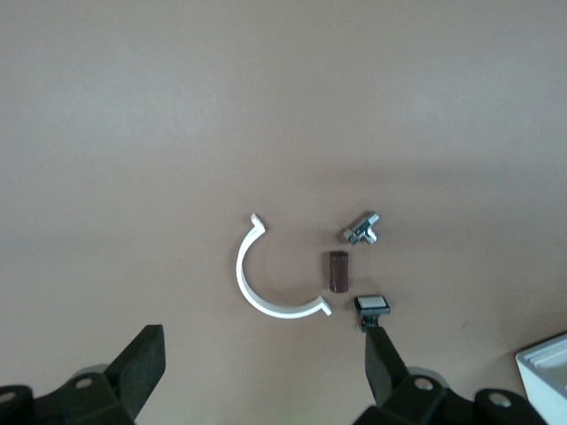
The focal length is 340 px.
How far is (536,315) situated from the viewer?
598 mm

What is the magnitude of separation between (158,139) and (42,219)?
0.704 feet

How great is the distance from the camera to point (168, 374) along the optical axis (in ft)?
1.902

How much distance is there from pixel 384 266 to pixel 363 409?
0.277m

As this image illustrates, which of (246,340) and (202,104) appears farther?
(246,340)

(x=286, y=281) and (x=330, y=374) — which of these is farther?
(x=330, y=374)

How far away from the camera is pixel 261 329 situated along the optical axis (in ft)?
1.873

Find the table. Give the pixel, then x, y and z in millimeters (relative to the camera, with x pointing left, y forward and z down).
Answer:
(263, 354), at (39, 582, 235)

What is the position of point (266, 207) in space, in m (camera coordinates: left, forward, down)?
(0.031, 0.524, -0.013)

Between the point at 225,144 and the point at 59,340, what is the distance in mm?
419

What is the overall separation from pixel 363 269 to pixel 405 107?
0.844 ft

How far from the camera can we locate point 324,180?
0.520m

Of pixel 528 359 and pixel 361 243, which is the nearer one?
pixel 361 243

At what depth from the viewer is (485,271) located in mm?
572

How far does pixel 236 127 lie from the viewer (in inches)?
19.50

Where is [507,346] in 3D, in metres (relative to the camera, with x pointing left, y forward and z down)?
(-0.395, 0.609, 0.233)

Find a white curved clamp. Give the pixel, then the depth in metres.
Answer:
[249,294], 0.535 metres

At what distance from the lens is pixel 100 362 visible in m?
0.567

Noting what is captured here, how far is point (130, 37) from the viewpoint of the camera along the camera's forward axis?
0.460 metres
